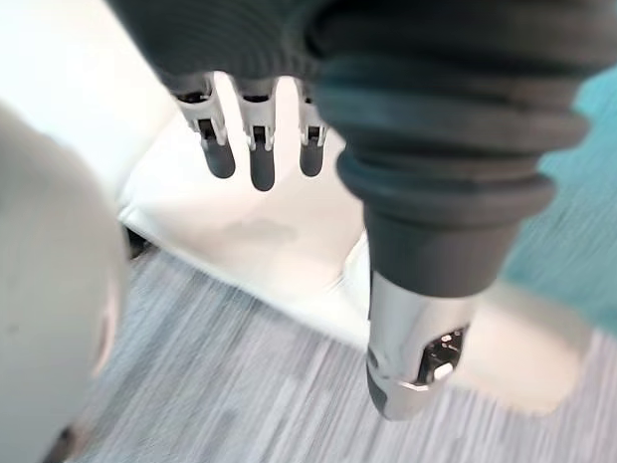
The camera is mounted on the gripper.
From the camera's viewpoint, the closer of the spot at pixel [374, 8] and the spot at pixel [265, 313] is the spot at pixel [374, 8].
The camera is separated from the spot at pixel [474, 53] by 4.5 cm.
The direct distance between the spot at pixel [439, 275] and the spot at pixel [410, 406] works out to 5.6 cm.
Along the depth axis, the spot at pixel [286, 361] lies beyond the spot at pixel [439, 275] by 56.2 cm.
